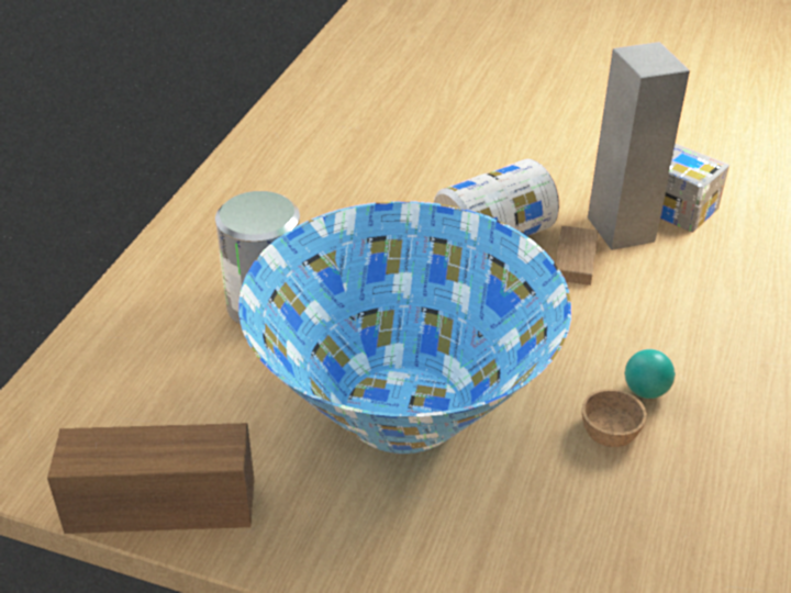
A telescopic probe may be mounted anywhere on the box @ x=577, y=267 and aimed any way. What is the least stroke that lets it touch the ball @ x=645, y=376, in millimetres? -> ~126 mm
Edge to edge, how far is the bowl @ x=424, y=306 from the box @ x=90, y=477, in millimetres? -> ~42 mm
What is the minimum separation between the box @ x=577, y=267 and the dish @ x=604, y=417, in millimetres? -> ~162 mm
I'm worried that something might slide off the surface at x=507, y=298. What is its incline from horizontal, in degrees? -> ~58°
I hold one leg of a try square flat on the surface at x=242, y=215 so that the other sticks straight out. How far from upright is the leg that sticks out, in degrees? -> ~0°
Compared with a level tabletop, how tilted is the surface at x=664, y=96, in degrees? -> ~90°
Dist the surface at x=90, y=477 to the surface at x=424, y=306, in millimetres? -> ~322 mm
